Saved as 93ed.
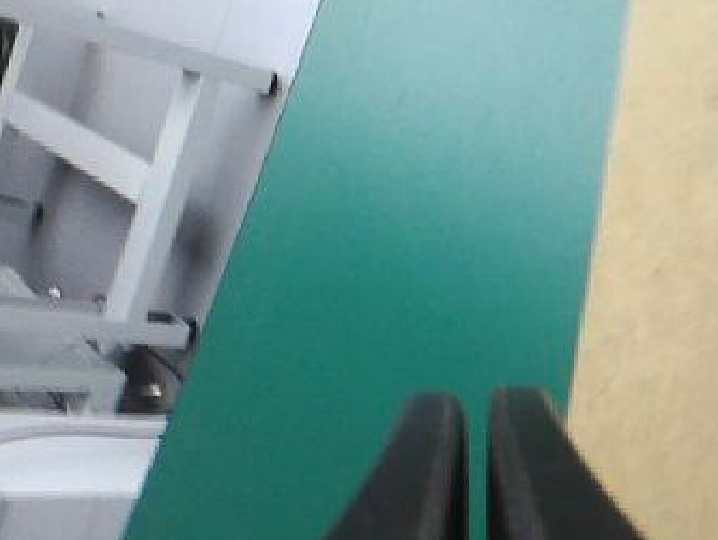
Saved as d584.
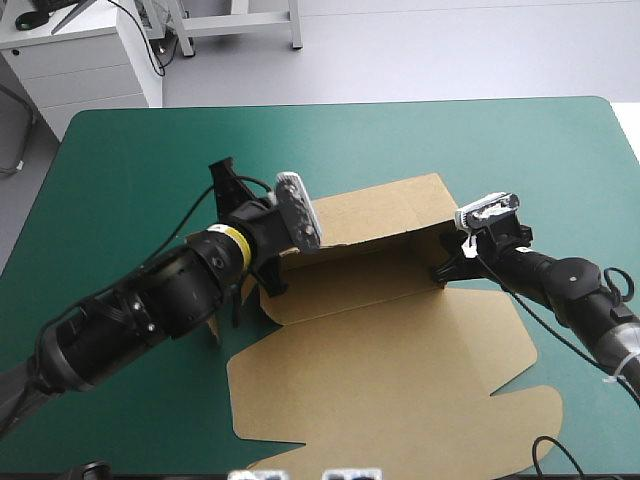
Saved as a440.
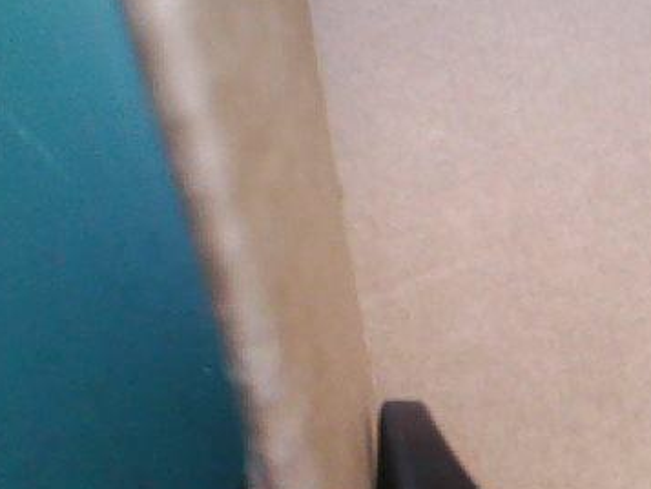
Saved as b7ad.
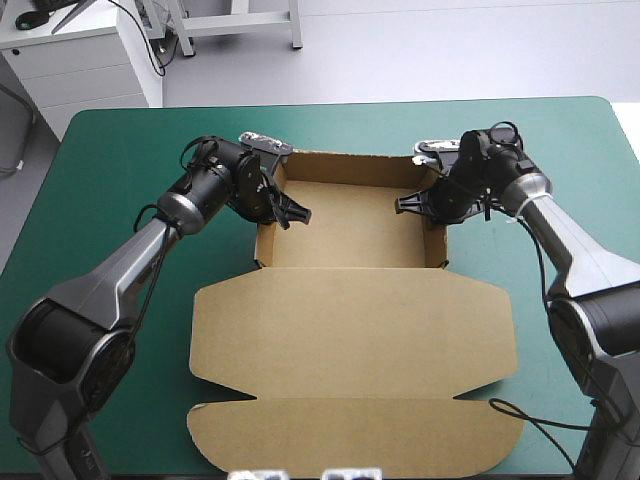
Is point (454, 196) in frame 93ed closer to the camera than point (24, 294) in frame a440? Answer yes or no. no
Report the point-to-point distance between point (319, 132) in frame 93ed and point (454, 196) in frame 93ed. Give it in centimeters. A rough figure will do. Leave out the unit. 13
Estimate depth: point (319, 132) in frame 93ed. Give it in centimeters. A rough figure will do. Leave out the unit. 62
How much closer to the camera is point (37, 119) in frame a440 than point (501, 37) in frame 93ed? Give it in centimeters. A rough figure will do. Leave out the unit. 29
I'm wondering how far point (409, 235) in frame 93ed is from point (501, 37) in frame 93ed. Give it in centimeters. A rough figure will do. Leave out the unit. 11
